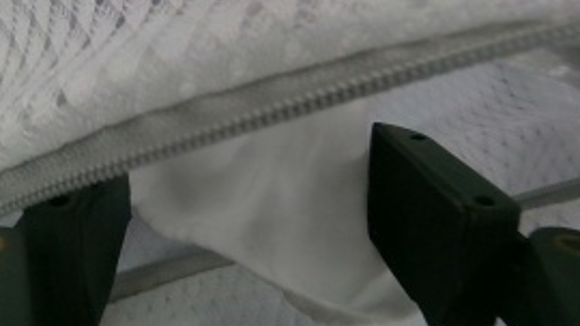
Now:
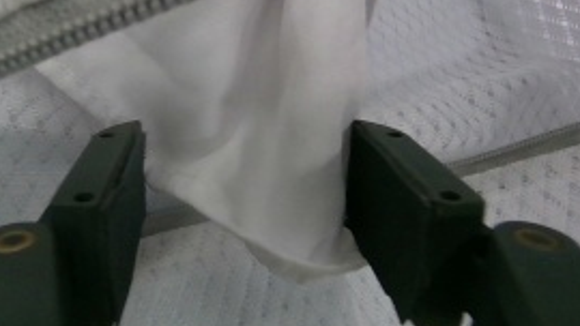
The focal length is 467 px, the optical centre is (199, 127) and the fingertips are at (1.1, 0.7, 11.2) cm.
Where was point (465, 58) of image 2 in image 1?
[482, 106]
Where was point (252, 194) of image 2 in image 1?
[274, 239]
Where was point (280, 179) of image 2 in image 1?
[303, 225]
